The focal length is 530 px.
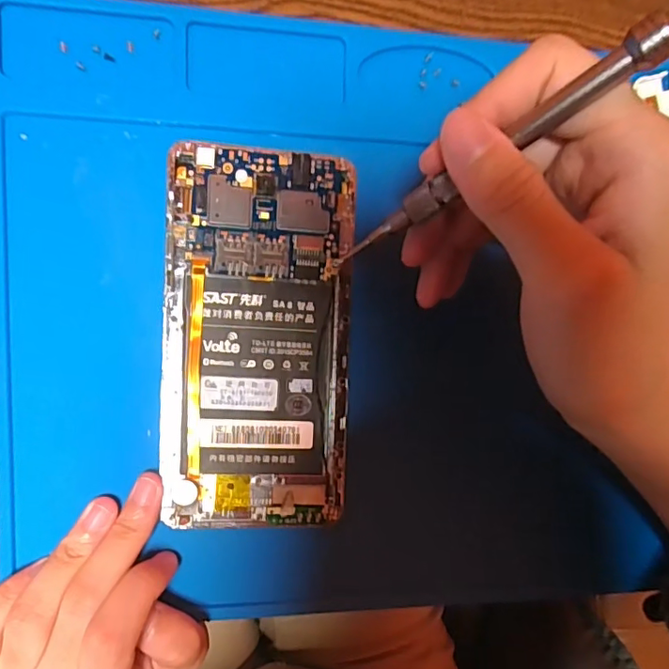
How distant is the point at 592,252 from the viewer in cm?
14.9

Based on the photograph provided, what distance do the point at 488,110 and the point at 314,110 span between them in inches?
2.89

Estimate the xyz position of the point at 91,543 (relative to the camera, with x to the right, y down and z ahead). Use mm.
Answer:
(-89, 76, 173)

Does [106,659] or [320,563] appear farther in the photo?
[320,563]

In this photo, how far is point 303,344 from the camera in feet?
0.666

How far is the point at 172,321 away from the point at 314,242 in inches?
2.39

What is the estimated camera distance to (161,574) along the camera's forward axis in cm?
17.1

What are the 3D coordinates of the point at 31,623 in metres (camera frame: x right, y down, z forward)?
(-0.101, 0.095, 0.152)

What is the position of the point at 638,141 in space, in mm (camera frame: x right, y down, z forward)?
(76, -48, 154)

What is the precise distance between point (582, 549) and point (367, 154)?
193 mm

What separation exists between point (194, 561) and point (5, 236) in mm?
139

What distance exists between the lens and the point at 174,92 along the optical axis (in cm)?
20.1

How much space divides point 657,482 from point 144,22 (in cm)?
24.7

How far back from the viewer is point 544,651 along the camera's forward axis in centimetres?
50.3

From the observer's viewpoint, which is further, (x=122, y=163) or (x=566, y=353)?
(x=122, y=163)

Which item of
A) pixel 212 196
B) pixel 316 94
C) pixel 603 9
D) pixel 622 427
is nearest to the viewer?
pixel 622 427

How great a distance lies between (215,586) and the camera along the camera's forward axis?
7.55 inches

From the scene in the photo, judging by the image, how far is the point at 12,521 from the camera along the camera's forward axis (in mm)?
172

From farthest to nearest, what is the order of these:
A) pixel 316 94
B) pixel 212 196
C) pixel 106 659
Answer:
pixel 316 94
pixel 212 196
pixel 106 659

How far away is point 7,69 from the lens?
0.186 m

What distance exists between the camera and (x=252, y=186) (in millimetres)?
199

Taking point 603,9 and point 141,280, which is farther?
point 603,9

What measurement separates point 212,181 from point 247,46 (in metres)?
0.054
